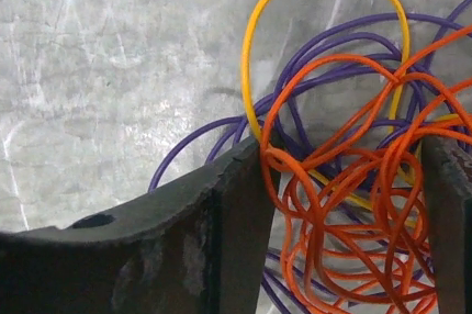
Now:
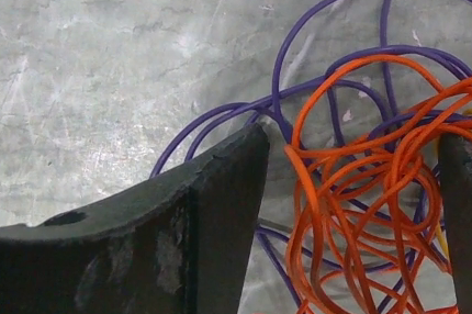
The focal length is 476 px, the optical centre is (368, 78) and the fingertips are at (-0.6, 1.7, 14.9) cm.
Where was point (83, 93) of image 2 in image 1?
[136, 7]
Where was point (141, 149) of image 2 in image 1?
[198, 65]
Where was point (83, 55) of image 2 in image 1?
out of view
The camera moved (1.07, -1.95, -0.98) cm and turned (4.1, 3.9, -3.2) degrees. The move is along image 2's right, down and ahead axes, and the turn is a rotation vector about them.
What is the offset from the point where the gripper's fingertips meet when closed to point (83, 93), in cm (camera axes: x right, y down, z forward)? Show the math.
In image 1: (136, 7)
Lens distortion: small
Without the rotation = (136, 7) rotated by (-4.1, -3.9, 3.2) degrees = (100, 26)
Shift in y = 26 - 93 = -67 px
Pixels from centre = 26 - 78 = -52 px
Depth = (focal length * move down - pixels from centre * move ahead) / shift = (476 * (-1.95) - (-52) * (-0.98)) / (-67) = (-928.2 - 50.96) / (-67) = -979.16 / (-67) = 14.6 cm
Right of the camera = (x - centre x) * depth / focal length = (83 - 368) * 14.6 / 476 = -8.7 cm
Down from the camera = (y - centre y) * depth / focal length = (93 - 78) * 14.6 / 476 = 0.5 cm
From the fingertips = (right, down, depth) - fingertips = (-8.7, 0.5, 14.6) - (-0.6, 1.7, 14.9) = (-8.1, -1.2, -0.3) cm
Between the fingers? no
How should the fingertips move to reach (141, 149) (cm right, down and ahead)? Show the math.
In image 1: (198, 65)
Lens distortion: small
Without the rotation = (198, 65) rotated by (-4.1, -3.9, 3.2) degrees = (161, 89)
Shift in y = 89 - 149 = -60 px
Pixels from centre = 89 - 78 = 11 px
Depth = (focal length * move down - pixels from centre * move ahead) / shift = (476 * (-1.95) - 11 * (-0.98)) / (-60) = (-928.2 - (-10.78)) / (-60) = -917.42 / (-60) = 15.3 cm
Right of the camera = (x - centre x) * depth / focal length = (141 - 368) * 15.3 / 476 = -7.3 cm
Down from the camera = (y - centre y) * depth / focal length = (149 - 78) * 15.3 / 476 = 2.3 cm
From the fingertips = (right, down, depth) - fingertips = (-7.3, 2.3, 15.3) - (-0.6, 1.7, 14.9) = (-6.7, 0.6, 0.4) cm
Between the fingers? no
